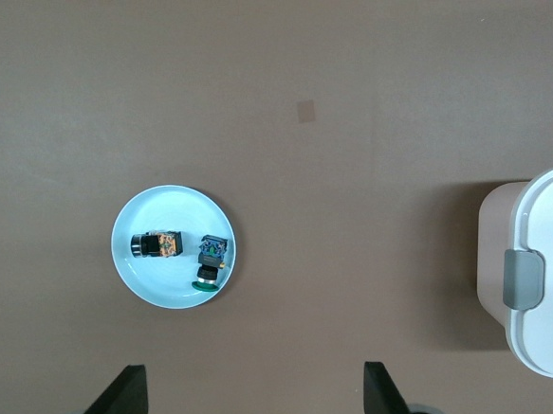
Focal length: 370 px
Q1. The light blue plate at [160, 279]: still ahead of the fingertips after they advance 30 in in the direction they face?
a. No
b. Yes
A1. a

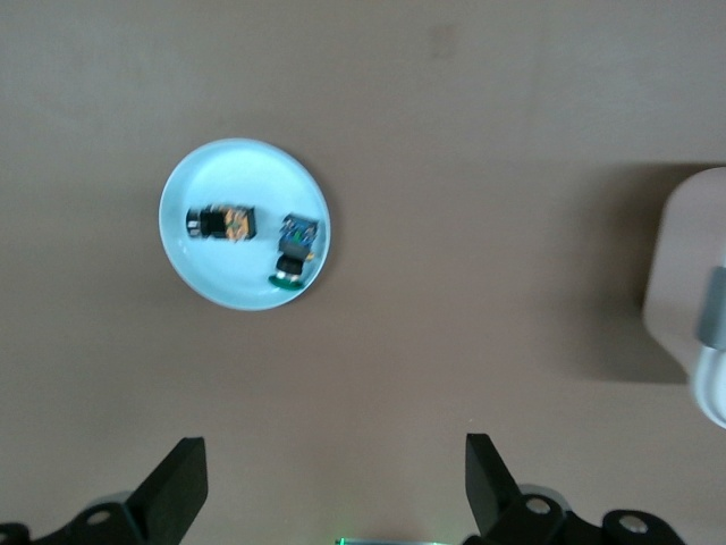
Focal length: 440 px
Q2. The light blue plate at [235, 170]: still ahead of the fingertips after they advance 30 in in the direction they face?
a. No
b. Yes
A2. a

